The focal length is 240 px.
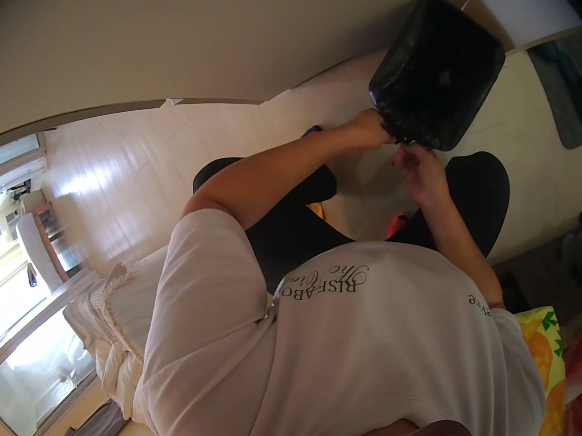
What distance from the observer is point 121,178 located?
42.16 inches

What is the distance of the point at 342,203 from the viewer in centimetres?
76.3

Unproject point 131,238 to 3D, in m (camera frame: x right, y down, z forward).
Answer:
(-1.024, 0.122, 1.304)

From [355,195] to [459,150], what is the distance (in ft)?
1.203

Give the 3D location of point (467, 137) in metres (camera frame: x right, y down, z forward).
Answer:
(0.505, -0.235, 0.524)

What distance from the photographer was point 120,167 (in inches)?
40.95

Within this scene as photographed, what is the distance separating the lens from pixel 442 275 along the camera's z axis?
0.207 meters

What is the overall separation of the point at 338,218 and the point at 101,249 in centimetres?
185.0

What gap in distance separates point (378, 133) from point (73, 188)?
209.5 centimetres

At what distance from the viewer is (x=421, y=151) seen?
33.8 cm

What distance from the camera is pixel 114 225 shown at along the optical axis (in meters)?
1.297

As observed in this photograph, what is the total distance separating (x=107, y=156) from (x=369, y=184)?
1325 mm

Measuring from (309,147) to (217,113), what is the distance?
623mm

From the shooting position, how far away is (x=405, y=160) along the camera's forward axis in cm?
39.8

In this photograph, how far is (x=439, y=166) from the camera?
32.2 cm

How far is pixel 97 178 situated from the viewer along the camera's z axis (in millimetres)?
1142

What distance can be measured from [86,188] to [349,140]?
180.1 centimetres

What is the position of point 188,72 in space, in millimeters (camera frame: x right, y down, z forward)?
(-275, -413, 538)
